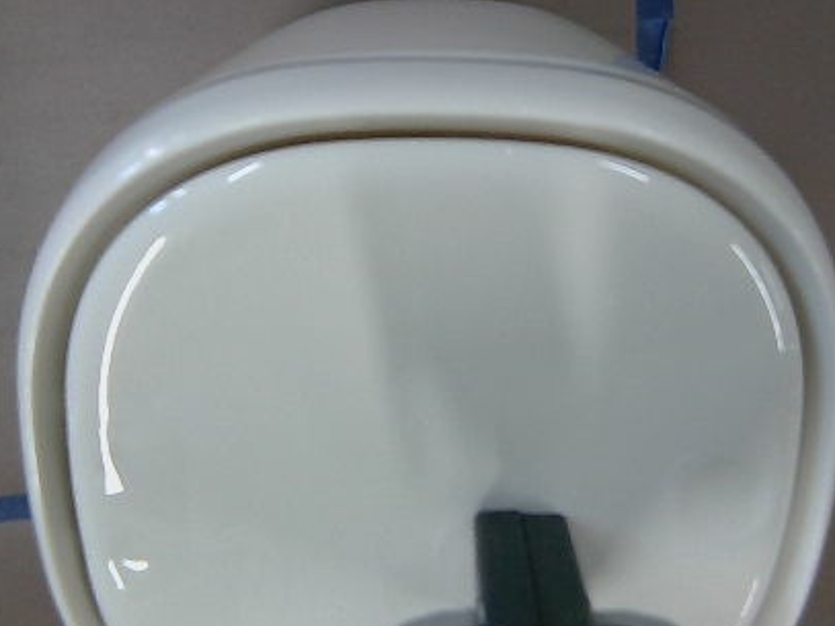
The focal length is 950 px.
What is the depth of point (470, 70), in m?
0.132
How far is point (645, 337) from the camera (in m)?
0.141
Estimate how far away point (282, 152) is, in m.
0.130
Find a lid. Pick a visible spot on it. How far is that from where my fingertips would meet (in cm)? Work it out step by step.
Where the fingertips would meet: pixel (521, 578), depth: about 16.0 cm
Lid: pixel (347, 345), depth: about 14.0 cm
Ahead = object depth - fingertip depth = 14.0 - 16.0 = -2.0 cm
Right of the fingertips: about -2.7 cm
Down from the fingertips: about -4.2 cm
Straight-line distance = sqrt(ahead^2 + right^2 + down^2) = sqrt((-2.0)^2 + (-2.7)^2 + (-4.2)^2) = 5.4 cm
